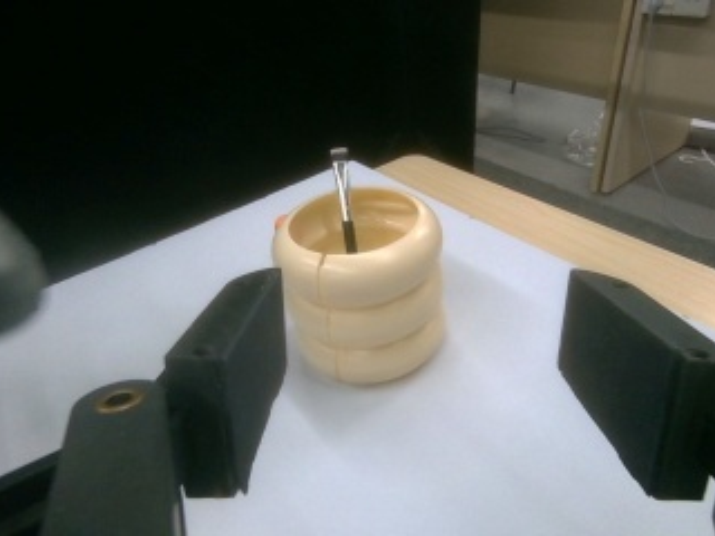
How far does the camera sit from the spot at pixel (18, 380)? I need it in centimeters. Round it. 36
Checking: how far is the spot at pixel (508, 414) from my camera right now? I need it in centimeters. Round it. 29
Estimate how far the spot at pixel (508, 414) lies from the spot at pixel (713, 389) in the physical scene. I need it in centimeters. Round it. 23
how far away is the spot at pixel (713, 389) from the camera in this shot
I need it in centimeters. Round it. 7
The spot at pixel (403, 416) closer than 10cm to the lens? no
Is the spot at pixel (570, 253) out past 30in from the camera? no
